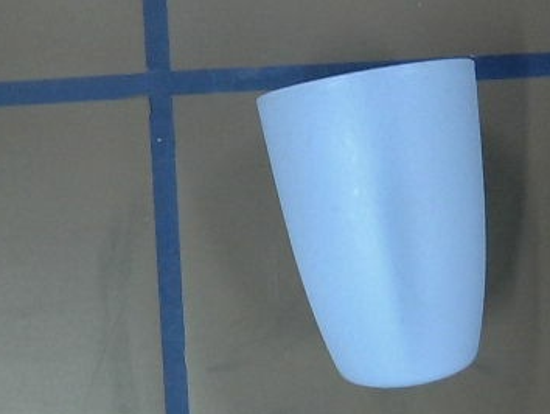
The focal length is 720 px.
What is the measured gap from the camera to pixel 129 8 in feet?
1.025

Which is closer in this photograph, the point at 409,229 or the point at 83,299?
the point at 409,229

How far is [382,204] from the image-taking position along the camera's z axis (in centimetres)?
23.2

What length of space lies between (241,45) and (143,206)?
0.078 m

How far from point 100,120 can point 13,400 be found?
12.5 centimetres

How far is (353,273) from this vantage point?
238mm

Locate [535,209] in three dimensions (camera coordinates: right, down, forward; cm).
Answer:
(10.9, 0.1, 29.7)

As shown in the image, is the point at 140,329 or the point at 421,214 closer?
the point at 421,214

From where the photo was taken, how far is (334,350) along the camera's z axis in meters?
0.256

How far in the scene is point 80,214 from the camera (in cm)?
31.2

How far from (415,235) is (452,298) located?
0.026 metres

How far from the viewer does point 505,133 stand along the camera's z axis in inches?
11.76

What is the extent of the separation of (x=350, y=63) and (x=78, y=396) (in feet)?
0.595

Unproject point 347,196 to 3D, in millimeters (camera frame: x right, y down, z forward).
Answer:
(23, -3, 234)

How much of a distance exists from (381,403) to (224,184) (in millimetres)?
114

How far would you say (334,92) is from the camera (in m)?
0.231

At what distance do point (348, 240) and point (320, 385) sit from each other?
0.092m

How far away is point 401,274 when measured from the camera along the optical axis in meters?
0.235

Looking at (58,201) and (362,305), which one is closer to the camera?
(362,305)

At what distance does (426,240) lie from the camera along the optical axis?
0.766ft

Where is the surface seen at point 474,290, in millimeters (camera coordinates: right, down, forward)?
(69, 29, 245)
